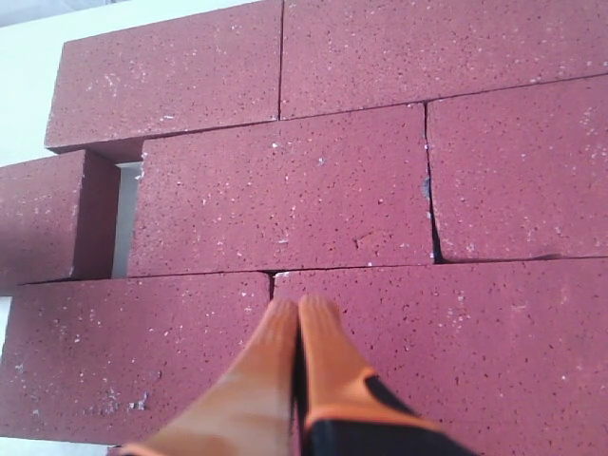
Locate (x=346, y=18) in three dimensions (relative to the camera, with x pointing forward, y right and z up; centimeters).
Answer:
(37.9, 3.5, 15.3)

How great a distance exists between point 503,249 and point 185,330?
228mm

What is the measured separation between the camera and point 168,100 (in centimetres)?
41.4

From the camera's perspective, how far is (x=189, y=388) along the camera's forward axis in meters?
0.334

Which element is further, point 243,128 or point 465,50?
point 243,128

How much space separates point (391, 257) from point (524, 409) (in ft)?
0.375

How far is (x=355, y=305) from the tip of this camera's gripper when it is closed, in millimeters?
198

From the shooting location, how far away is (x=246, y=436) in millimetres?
62

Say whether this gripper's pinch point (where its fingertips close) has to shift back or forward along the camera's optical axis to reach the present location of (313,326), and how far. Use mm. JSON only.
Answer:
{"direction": "back", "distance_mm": 21}

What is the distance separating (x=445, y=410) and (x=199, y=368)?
16.7cm

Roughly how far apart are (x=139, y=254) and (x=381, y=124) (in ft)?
0.710

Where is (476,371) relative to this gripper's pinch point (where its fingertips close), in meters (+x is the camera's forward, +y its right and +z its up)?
(0.160, 0.103, -0.065)

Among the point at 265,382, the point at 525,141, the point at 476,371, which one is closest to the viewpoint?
the point at 265,382

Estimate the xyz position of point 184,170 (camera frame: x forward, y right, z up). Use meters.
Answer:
(0.388, -0.098, 0.031)

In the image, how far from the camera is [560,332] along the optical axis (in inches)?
10.70

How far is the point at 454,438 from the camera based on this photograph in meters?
0.274

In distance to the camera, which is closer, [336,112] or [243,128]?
[336,112]

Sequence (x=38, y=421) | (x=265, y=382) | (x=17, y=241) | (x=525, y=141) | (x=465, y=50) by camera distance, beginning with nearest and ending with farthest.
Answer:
(x=265, y=382) → (x=525, y=141) → (x=465, y=50) → (x=38, y=421) → (x=17, y=241)

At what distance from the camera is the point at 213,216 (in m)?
0.368

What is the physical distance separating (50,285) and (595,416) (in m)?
0.400

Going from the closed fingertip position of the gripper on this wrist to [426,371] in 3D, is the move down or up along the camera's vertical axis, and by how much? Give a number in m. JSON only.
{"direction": "down", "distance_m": 0.068}

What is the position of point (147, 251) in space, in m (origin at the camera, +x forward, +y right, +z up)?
(0.377, -0.125, -0.035)

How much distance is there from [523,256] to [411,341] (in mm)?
86

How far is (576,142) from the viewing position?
0.978 feet

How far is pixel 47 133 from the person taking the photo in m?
0.449

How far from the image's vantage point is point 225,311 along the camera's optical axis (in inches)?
13.47

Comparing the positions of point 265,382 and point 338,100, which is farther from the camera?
point 338,100
